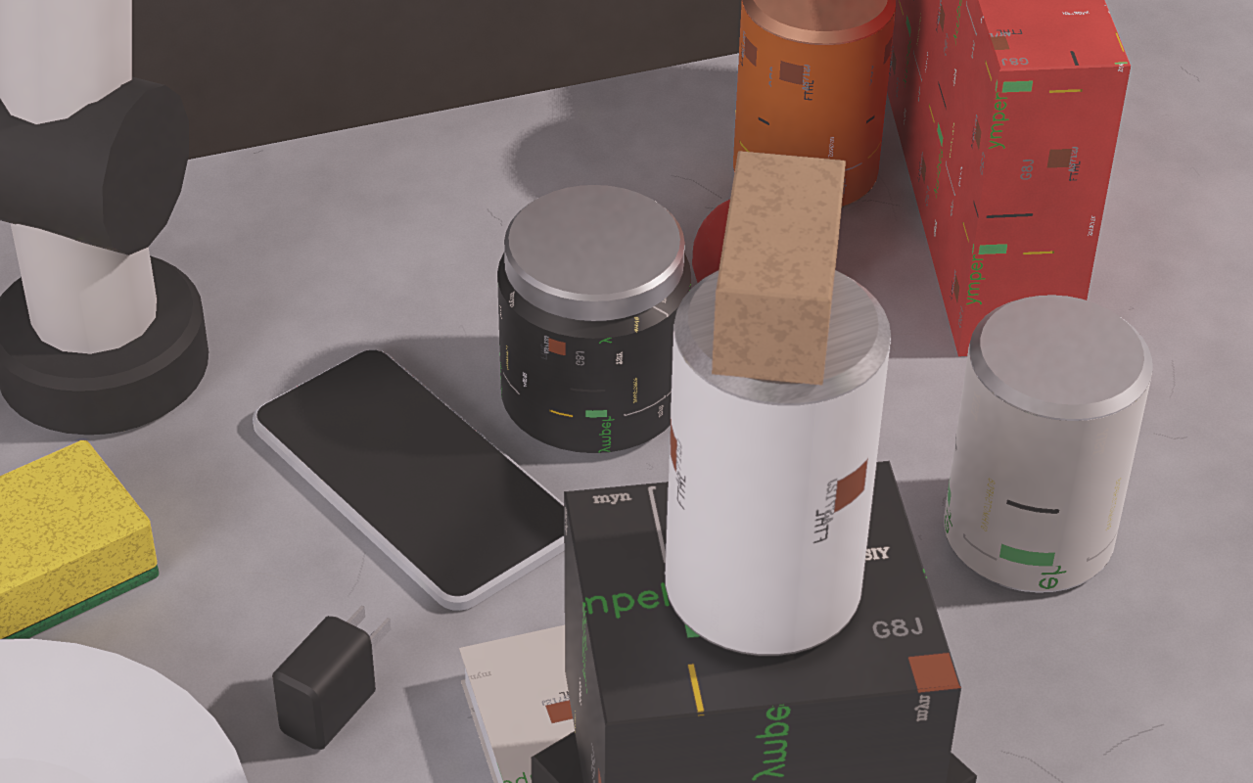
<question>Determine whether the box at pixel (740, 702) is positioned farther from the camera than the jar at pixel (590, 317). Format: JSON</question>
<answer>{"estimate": false}</answer>
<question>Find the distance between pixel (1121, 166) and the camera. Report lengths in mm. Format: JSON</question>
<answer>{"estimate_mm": 1255}</answer>
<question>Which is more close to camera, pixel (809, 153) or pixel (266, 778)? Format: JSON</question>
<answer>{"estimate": "pixel (266, 778)"}</answer>
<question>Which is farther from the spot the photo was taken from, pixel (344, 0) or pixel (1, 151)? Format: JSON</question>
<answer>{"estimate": "pixel (344, 0)"}</answer>
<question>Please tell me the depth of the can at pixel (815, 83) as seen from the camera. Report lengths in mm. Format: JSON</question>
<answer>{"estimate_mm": 1165}</answer>
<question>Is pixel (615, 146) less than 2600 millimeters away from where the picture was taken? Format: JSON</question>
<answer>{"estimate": true}</answer>
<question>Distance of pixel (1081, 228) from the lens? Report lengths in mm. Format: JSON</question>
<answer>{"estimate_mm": 1099}</answer>
